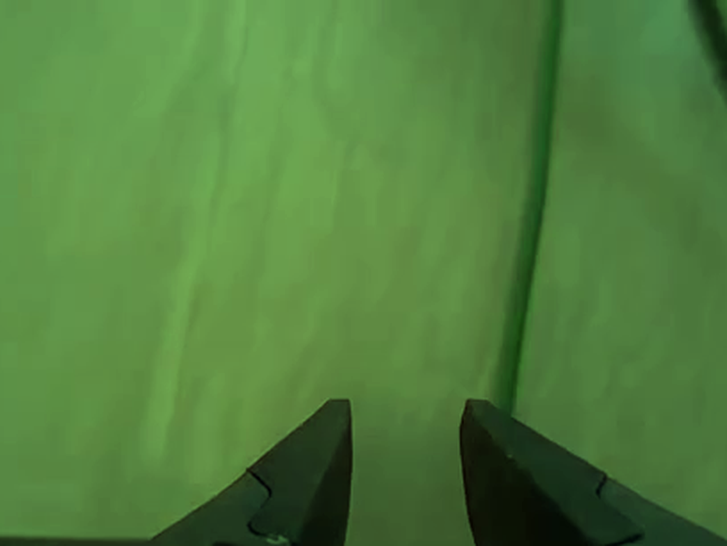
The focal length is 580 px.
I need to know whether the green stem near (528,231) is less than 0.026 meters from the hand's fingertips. no
